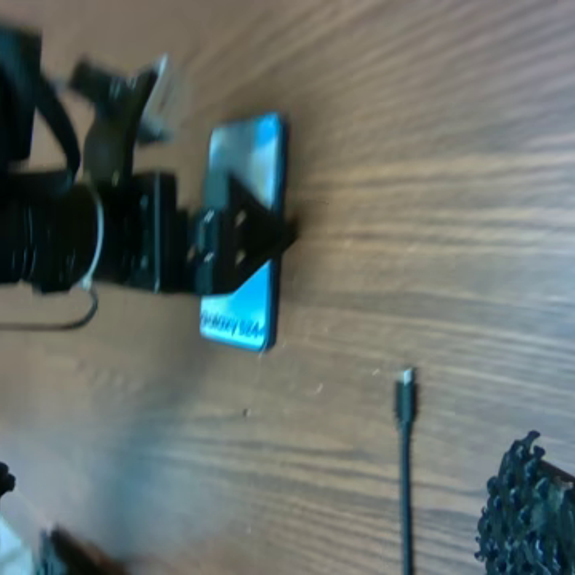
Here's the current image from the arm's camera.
The phone at (248, 141) appears at a camera distance of 36.4 cm.
Seen from the wrist camera, the phone at (248, 141) sits off the gripper axis vertically, at 1.2 cm up.
